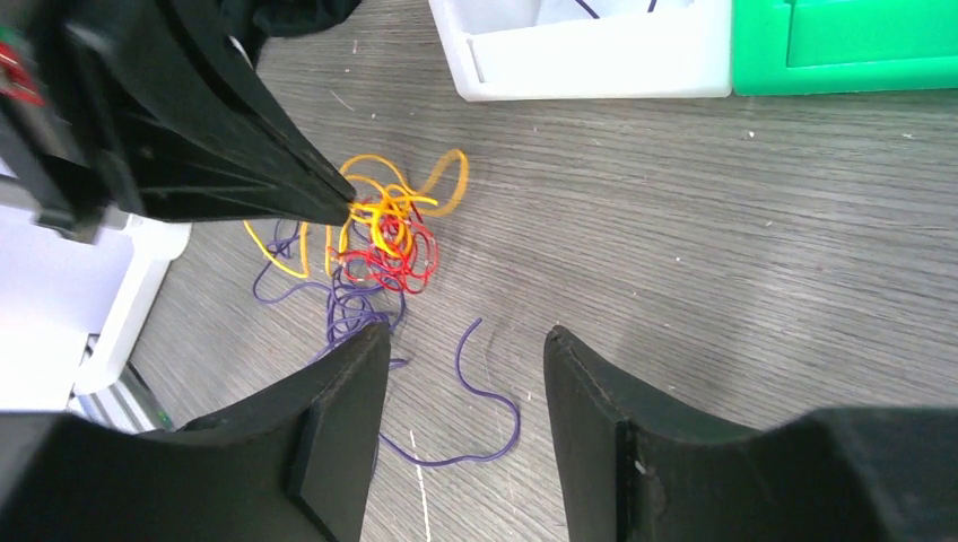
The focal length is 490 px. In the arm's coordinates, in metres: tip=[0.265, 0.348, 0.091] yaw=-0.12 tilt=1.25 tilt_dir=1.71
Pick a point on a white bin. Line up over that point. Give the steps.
White bin: at (636, 55)
Where the gripper would land: (573, 360)
Gap right in the image ~ 0.053 m
Gap up in the image ~ 0.099 m
Image right, in the arm's axes = (cos(yaw), sin(yaw)) = (cos(-0.12), sin(-0.12)) = (0.993, -0.120)
Image up, in the arm's axes = (-sin(yaw), cos(yaw)) = (0.120, 0.993)
Move = gap right * image right + gap up * image up = 0.053 * (0.993, -0.120) + 0.099 * (0.120, 0.993) = (0.065, 0.092) m
Target = tip + move = (0.265, 0.348) + (0.065, 0.092) = (0.330, 0.440) m
Distance to move = sqrt(0.065**2 + 0.092**2) = 0.113 m
Lined up before the move (within 0.02 m)? 0.113 >= 0.02, so no
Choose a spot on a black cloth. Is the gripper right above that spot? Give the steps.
Black cloth: at (268, 23)
Where the gripper would land: (573, 360)
Gap right in the image ~ -0.233 m
Gap up in the image ~ 0.284 m
Image right, in the arm's axes = (cos(yaw), sin(yaw)) = (cos(-0.12), sin(-0.12)) = (0.993, -0.120)
Image up, in the arm's axes = (-sin(yaw), cos(yaw)) = (0.120, 0.993)
Move = gap right * image right + gap up * image up = -0.233 * (0.993, -0.120) + 0.284 * (0.120, 0.993) = (-0.197, 0.310) m
Target = tip + move = (0.265, 0.348) + (-0.197, 0.310) = (0.068, 0.658) m
Distance to move = sqrt((-0.197)**2 + 0.310**2) = 0.367 m
Lined up (within 0.02 m)? 0.367 >= 0.02, so no
